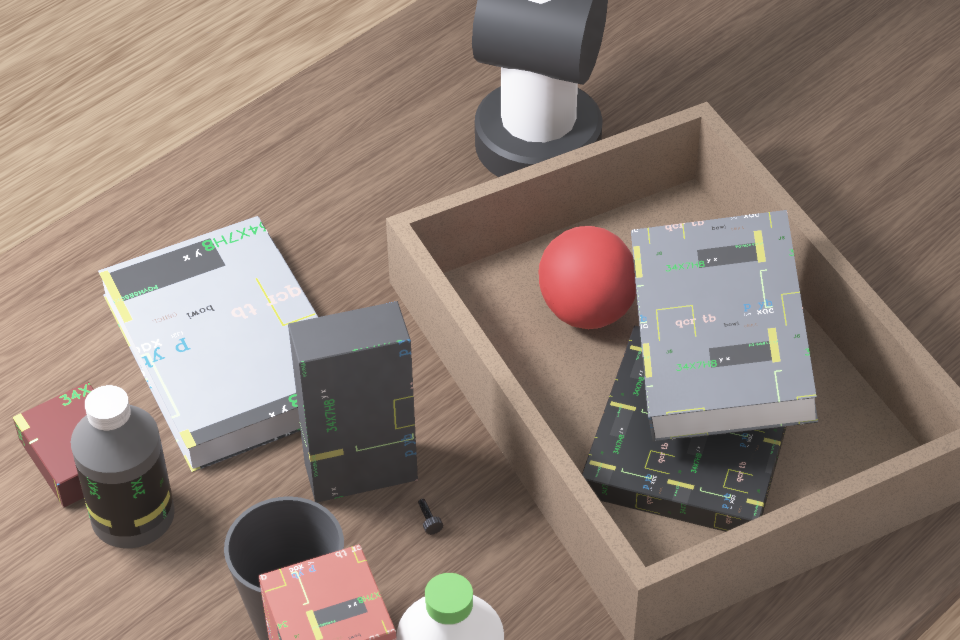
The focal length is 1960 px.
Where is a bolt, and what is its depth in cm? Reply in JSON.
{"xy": [430, 521], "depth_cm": 144.4}
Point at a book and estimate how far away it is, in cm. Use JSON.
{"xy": [722, 327], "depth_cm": 146.3}
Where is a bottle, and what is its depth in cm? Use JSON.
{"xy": [122, 470], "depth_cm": 138.0}
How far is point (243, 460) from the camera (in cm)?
150.1
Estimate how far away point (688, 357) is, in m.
1.452
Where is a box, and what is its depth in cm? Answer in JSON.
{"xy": [355, 400], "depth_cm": 139.8}
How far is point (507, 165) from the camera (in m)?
1.683
